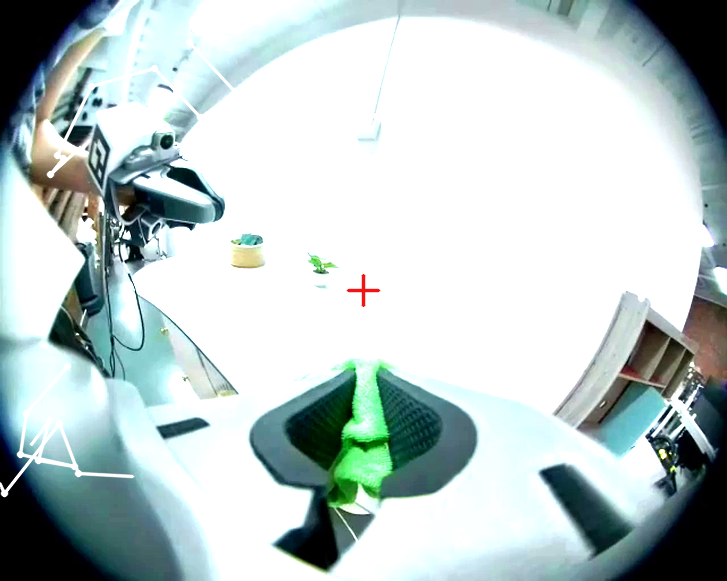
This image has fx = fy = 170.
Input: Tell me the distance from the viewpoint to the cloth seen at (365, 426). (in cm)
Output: roughly 7.8 cm
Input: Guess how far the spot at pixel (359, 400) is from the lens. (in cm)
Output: roughly 9.1 cm
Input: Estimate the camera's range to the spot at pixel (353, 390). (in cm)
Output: roughly 9.5 cm
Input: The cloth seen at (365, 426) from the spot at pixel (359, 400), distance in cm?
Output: roughly 1.6 cm
